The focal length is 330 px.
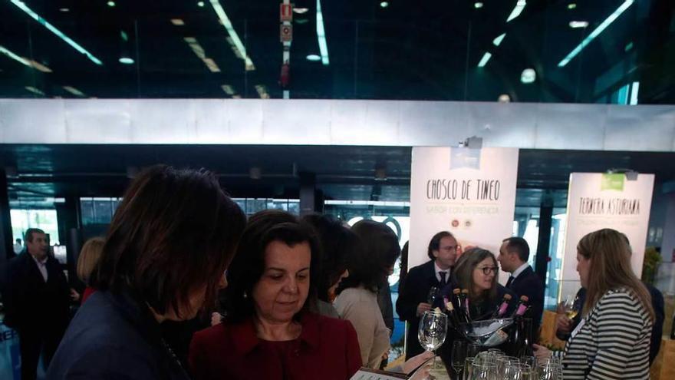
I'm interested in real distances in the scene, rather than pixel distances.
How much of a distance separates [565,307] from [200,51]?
562cm

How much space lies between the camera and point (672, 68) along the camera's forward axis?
4406 mm

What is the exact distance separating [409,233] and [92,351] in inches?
119

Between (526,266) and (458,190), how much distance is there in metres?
0.96

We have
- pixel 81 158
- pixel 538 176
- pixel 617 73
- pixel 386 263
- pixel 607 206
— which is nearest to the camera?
pixel 386 263

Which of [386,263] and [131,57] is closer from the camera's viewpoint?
[386,263]

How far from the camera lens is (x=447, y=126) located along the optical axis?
149 inches

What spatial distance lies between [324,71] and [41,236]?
3.82 meters

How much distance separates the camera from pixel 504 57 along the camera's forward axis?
192 inches

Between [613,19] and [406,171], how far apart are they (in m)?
3.72

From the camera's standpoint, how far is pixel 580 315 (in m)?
2.35

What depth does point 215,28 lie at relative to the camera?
511 cm

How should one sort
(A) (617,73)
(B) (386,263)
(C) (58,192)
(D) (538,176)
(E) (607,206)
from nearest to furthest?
(B) (386,263)
(E) (607,206)
(A) (617,73)
(D) (538,176)
(C) (58,192)

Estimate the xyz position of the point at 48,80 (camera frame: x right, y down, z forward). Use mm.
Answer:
(-3960, -1504, 4523)

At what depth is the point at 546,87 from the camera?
14.2ft

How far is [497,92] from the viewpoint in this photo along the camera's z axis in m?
4.51

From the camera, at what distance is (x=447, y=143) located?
3.77 meters

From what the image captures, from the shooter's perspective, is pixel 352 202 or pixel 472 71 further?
pixel 352 202

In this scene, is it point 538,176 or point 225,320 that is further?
point 538,176

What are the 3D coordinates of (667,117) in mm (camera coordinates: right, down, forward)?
(3676, -803, 3672)

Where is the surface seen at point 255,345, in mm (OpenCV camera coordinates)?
(-241, 459, 972)

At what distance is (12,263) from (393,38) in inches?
212

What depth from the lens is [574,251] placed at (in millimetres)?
3715
